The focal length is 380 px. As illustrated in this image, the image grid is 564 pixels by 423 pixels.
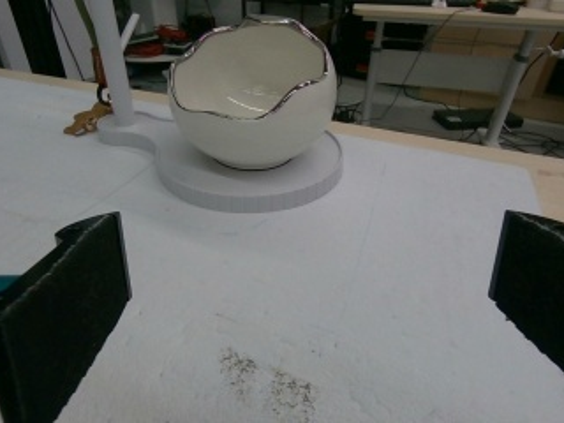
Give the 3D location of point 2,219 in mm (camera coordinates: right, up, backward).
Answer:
(-206, -6, -271)

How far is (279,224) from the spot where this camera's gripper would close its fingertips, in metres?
0.16

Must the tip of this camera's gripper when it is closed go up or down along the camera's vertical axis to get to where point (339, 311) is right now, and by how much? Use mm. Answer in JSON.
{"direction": "down", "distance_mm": 47}

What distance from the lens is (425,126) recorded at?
1.89 metres

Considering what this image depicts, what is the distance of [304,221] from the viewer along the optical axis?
0.918 ft

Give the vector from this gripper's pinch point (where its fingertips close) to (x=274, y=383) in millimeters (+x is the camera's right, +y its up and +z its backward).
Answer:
(-8, -71, -64)

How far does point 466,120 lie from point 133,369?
76.16 inches

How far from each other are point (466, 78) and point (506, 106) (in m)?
0.28

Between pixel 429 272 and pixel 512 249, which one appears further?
pixel 429 272

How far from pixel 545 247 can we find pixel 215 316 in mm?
162

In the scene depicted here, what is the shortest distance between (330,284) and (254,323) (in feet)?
0.17

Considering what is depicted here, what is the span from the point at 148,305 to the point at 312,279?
96mm

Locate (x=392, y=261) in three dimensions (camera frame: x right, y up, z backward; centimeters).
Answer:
(7.0, -3.2, -24.7)

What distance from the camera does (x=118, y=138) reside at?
1.216 feet

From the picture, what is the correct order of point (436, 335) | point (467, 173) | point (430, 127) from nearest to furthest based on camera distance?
1. point (436, 335)
2. point (467, 173)
3. point (430, 127)

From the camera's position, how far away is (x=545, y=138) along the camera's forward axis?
188.8 centimetres

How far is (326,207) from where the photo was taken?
0.971 ft

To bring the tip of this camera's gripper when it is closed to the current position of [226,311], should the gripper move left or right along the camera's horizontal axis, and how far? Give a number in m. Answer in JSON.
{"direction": "left", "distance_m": 0.035}

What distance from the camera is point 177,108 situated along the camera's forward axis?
0.905ft

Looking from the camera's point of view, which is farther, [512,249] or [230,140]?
[230,140]

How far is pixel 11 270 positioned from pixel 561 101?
2.47m

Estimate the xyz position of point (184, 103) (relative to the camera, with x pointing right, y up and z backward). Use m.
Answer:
(-0.074, 0.082, -0.287)

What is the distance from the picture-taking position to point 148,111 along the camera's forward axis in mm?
441

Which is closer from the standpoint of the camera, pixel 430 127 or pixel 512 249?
pixel 512 249

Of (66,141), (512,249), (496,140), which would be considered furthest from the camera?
(496,140)

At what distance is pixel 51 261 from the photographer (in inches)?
2.45

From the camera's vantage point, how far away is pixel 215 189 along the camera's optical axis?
0.29 metres
